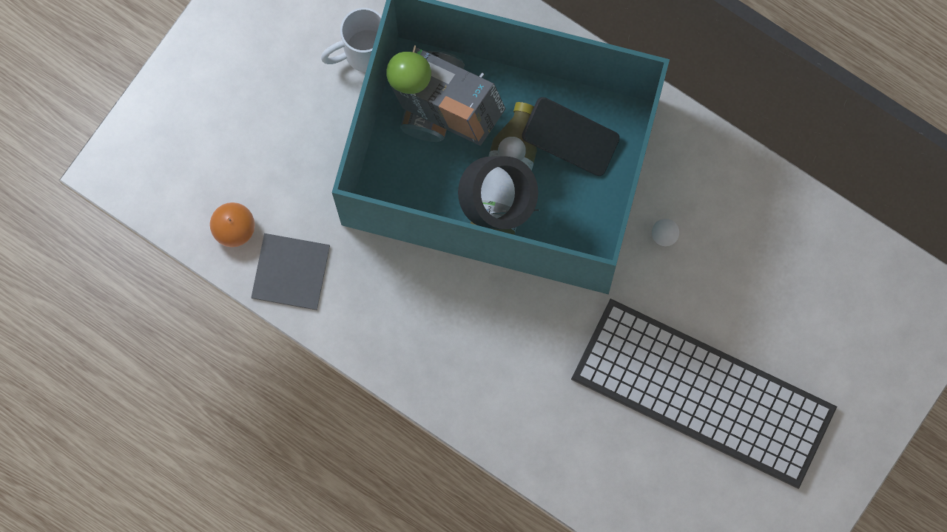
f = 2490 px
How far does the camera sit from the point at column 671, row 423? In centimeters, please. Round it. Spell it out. three hundred fifty-five centimetres
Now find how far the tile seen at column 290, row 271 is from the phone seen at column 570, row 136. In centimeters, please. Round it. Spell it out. forty-five centimetres
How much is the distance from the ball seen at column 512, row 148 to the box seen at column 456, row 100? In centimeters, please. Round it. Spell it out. twelve centimetres
